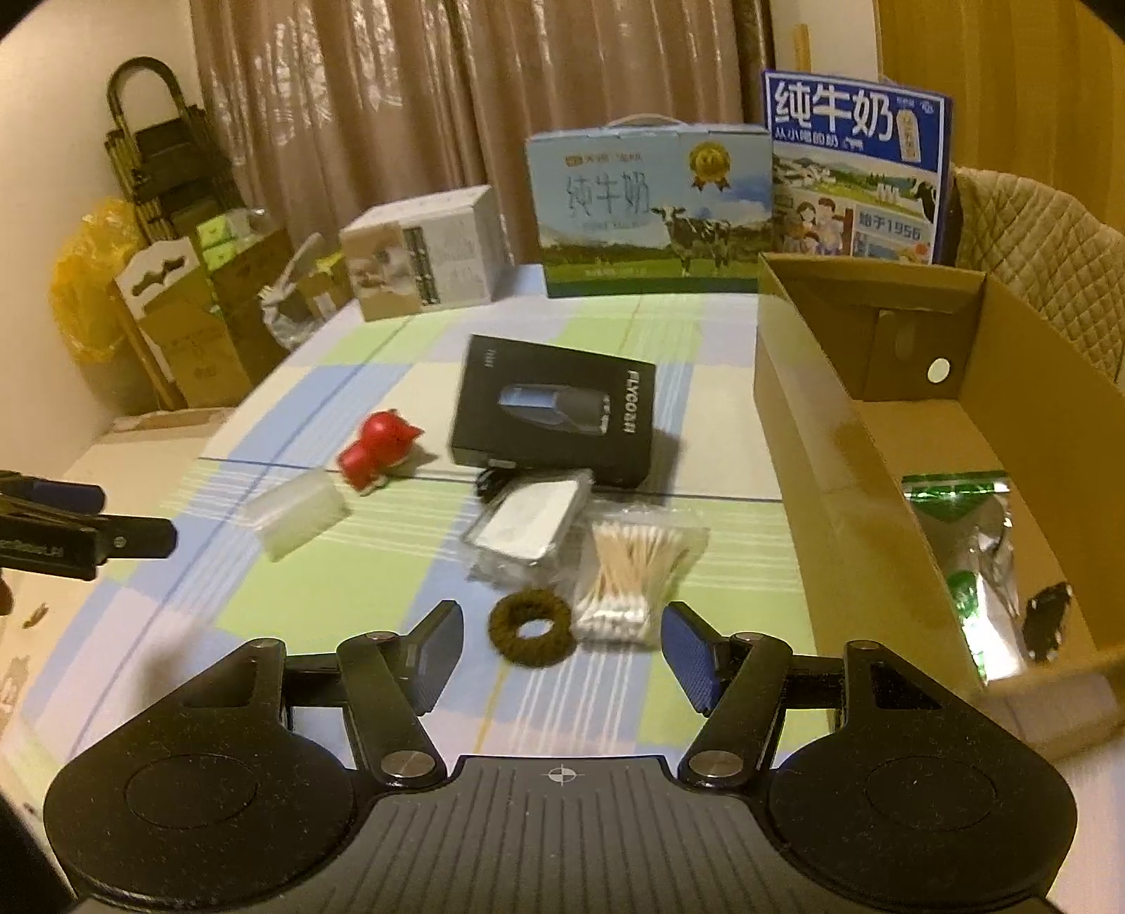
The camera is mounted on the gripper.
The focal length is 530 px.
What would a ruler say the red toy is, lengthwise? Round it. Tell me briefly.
7 centimeters or so.
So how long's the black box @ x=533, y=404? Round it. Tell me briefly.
around 12 centimeters
